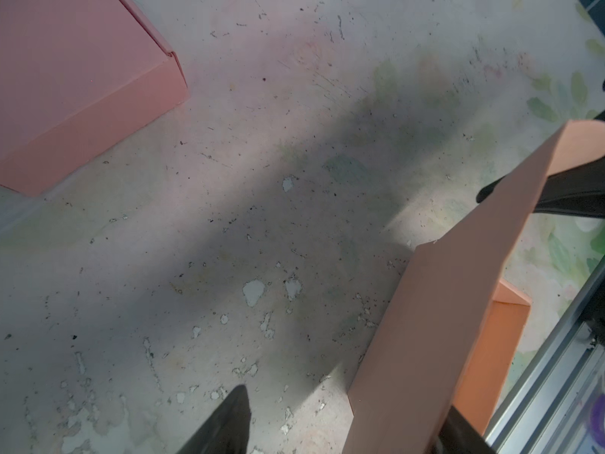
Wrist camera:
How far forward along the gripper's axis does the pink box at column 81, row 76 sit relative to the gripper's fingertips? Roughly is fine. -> 16 centimetres
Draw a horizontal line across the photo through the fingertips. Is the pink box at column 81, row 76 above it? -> Yes
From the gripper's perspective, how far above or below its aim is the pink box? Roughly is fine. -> Up: 11 centimetres
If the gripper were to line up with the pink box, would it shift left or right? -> Left
